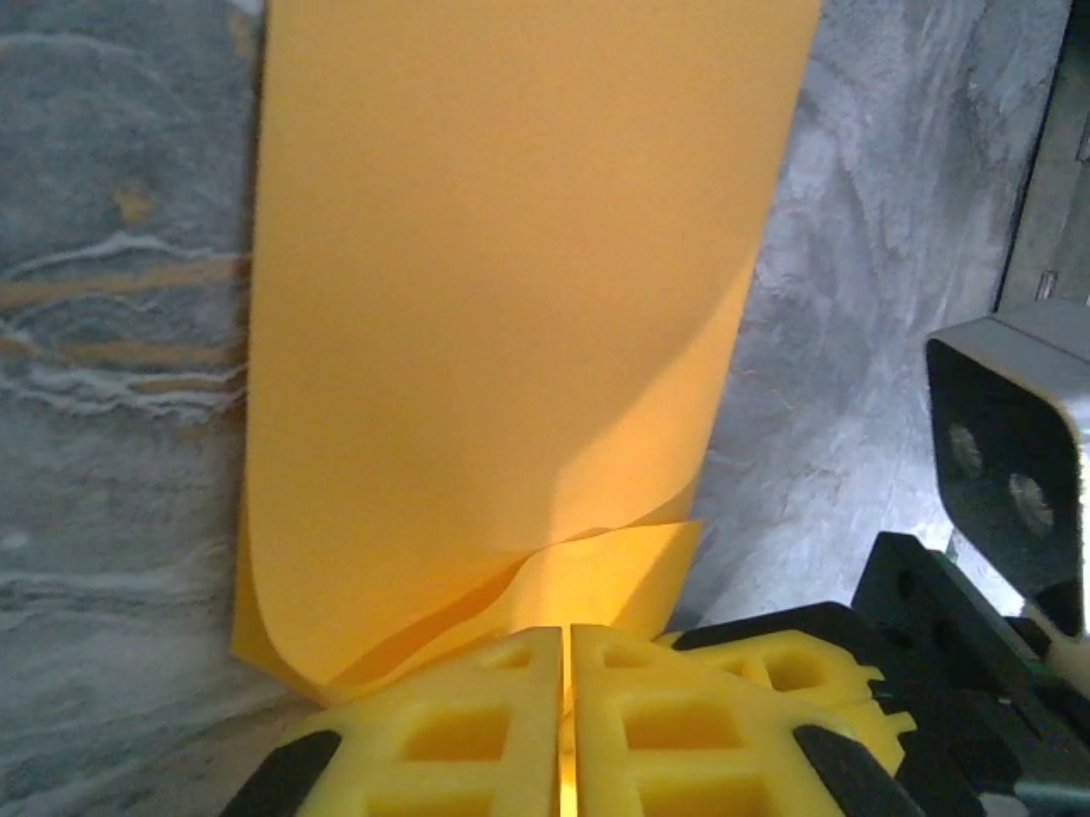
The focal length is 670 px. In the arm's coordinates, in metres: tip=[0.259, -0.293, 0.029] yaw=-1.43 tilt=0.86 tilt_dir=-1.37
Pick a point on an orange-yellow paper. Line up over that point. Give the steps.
Orange-yellow paper: pixel (516, 191)
Going straight down, the gripper lands at: (492, 616)
Error right in the picture ≈ 0.007 m
Error up in the picture ≈ 0.062 m
Picture right, in the arm's axes = (cos(yaw), sin(yaw)) = (cos(-1.43), sin(-1.43)) = (0.140, -0.990)
Picture up, in the arm's axes = (-sin(yaw), cos(yaw)) = (0.990, 0.140)
Move = error right * picture right + error up * picture up = 0.007 * (0.140, -0.990) + 0.062 * (0.990, 0.140) = (0.062, 0.002) m
Target = tip + move = (0.259, -0.293) + (0.062, 0.002) = (0.321, -0.291) m
Length of the move = sqrt(0.062^2 + 0.002^2) = 0.062 m
Already lined up (within 0.02 m)? 0.062 >= 0.02, so no
